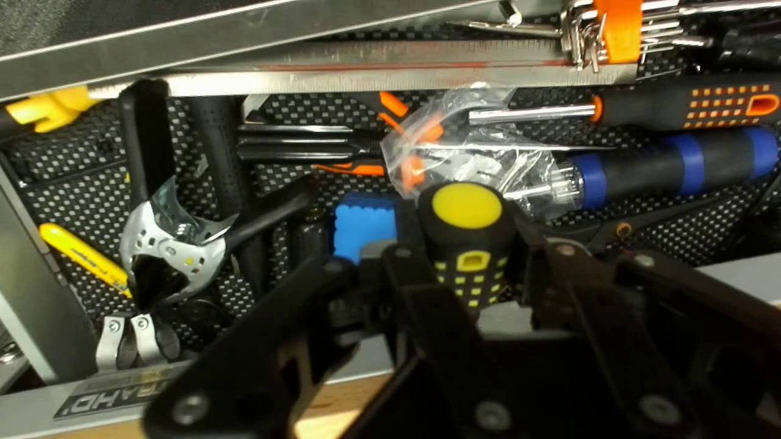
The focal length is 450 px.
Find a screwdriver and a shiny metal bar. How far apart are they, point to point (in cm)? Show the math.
Screwdriver: at (692, 102), depth: about 30.1 cm
Shiny metal bar: at (481, 116), depth: about 30.5 cm
Difference in the image plane: about 14.2 cm
Depth difference = 30.5 - 30.1 = 0.4 cm
Straight-line distance = sqrt(difference in the image plane^2 + depth difference^2) = sqrt(14.2^2 + 0.4^2) = 14.2 cm
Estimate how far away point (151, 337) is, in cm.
35.6
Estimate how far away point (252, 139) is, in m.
0.315
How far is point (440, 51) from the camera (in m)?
0.285
